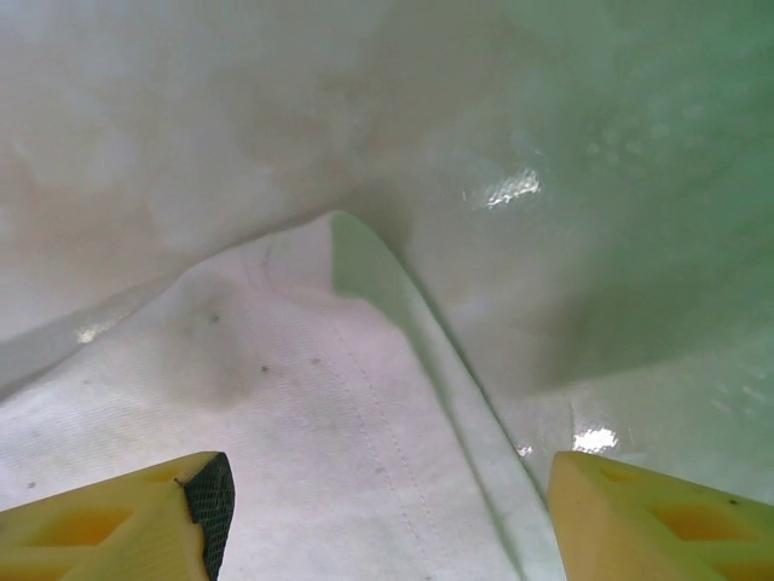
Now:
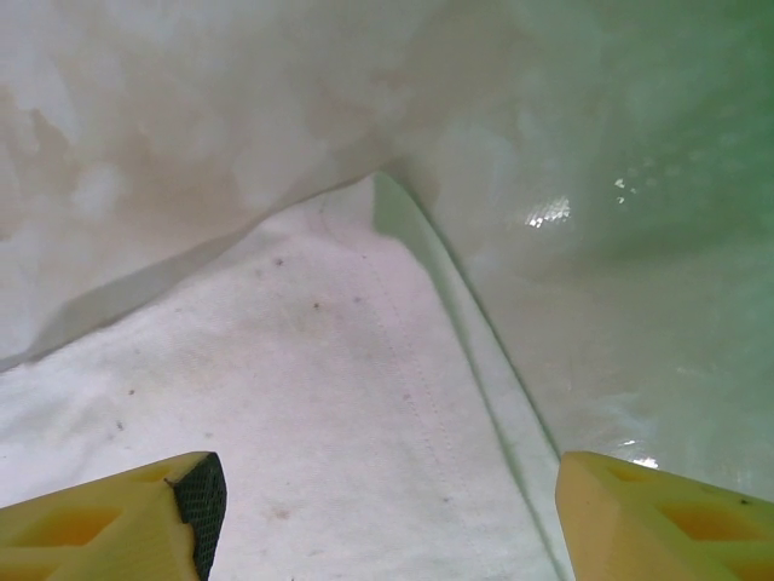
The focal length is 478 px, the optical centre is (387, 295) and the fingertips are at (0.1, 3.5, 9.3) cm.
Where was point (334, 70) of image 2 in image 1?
[275, 74]
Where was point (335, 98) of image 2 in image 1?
[278, 110]
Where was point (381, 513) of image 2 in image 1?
out of view
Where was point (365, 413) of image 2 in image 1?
[331, 489]
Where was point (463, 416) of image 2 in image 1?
[448, 489]
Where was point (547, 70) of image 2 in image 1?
[547, 76]
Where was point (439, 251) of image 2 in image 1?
[415, 300]
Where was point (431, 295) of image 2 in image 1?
[406, 356]
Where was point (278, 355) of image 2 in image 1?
[220, 429]
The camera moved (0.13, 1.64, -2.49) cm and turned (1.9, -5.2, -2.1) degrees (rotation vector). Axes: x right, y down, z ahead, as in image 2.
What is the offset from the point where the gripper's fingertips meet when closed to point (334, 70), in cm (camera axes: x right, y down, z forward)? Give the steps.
Match in image 1: (275, 74)
Lens distortion: small
Without the rotation = (275, 74) rotated by (-1.9, 5.2, 2.1) degrees = (329, 93)
Parallax in y = 93 - 70 = 23 px
Pixels from centre = 93 - 295 = -202 px
Depth = (focal length * move down - pixels from centre * move ahead) / parallax = (478 * 1.64 - (-202) * (-2.49)) / 23 = (783.92 - 502.98) / 23 = 280.94 / 23 = 12.2 cm
Right of the camera = (x - centre x) * depth / focal length = (334 - 387) * 12.2 / 478 = -1.4 cm
Down from the camera = (y - centre y) * depth / focal length = (70 - 295) * 12.2 / 478 = -5.7 cm
Offset = (right, down, depth) - fingertips = (-1.4, -5.7, 12.2) - (0.1, 3.5, 9.3) = (-1.5, -9.2, 2.9) cm
Between the fingers? no
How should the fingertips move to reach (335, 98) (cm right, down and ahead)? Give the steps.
Match in image 1: (278, 110)
Lens distortion: small
Without the rotation = (278, 110) rotated by (-1.9, 5.2, 2.1) degrees = (330, 128)
Parallax in y = 128 - 98 = 30 px
Pixels from centre = 128 - 295 = -167 px
Depth = (focal length * move down - pixels from centre * move ahead) / parallax = (478 * 1.64 - (-167) * (-2.49)) / 30 = (783.92 - 415.83) / 30 = 368.09 / 30 = 12.3 cm
Right of the camera = (x - centre x) * depth / focal length = (335 - 387) * 12.3 / 478 = -1.3 cm
Down from the camera = (y - centre y) * depth / focal length = (98 - 295) * 12.3 / 478 = -5.1 cm
Offset = (right, down, depth) - fingertips = (-1.3, -5.1, 12.3) - (0.1, 3.5, 9.3) = (-1.4, -8.6, 3.0) cm
Between the fingers? no
